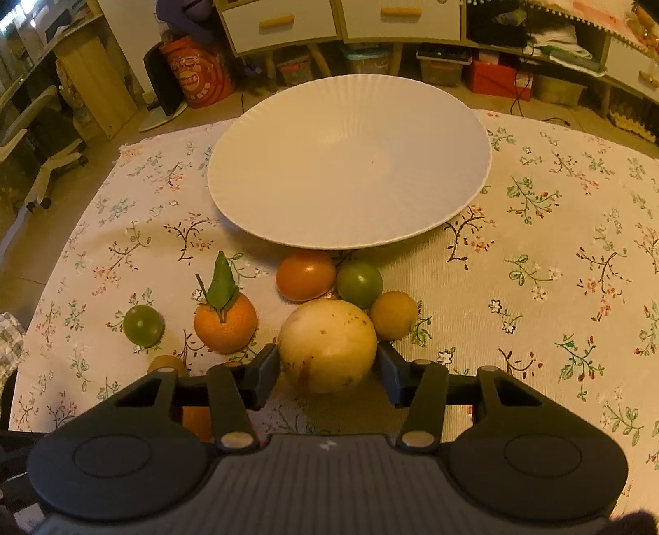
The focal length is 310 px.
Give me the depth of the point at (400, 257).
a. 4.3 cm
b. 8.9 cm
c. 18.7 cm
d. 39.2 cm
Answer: c
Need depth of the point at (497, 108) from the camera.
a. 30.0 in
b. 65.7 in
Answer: a
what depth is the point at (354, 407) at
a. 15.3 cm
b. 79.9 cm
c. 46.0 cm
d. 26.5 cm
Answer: a
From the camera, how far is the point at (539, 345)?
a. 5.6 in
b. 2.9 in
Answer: a
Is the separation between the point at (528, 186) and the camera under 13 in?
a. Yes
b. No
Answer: a
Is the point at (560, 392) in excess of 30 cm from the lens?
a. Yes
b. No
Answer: b
